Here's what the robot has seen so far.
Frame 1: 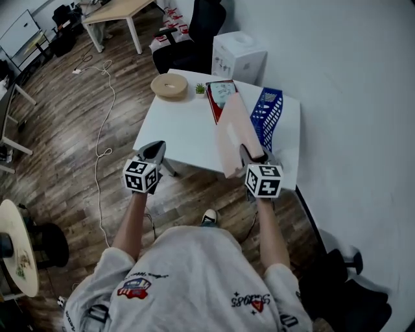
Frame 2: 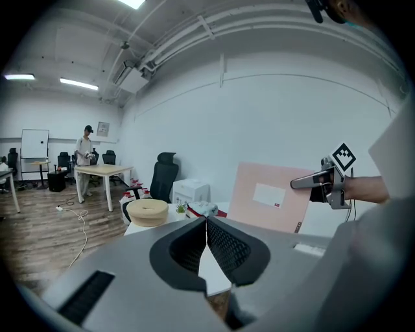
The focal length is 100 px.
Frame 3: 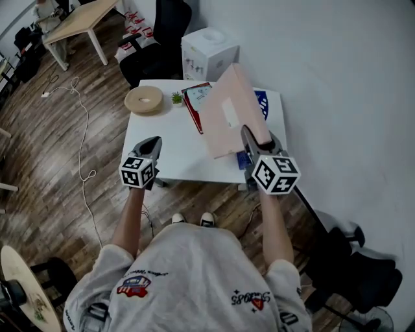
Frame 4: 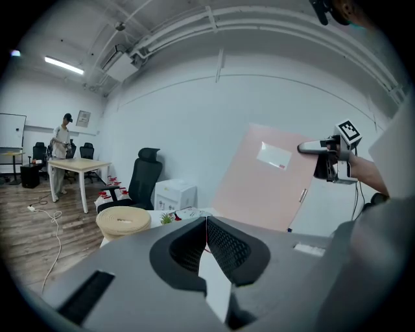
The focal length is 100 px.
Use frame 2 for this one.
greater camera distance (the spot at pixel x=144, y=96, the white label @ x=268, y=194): the spot at pixel x=144, y=96
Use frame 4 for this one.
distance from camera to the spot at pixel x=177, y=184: 3 feet
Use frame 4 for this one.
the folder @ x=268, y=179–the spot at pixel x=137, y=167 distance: 5 feet
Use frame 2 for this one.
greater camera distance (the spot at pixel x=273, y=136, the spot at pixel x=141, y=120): the spot at pixel x=141, y=120
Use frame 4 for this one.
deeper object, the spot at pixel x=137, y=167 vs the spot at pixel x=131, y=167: the spot at pixel x=131, y=167
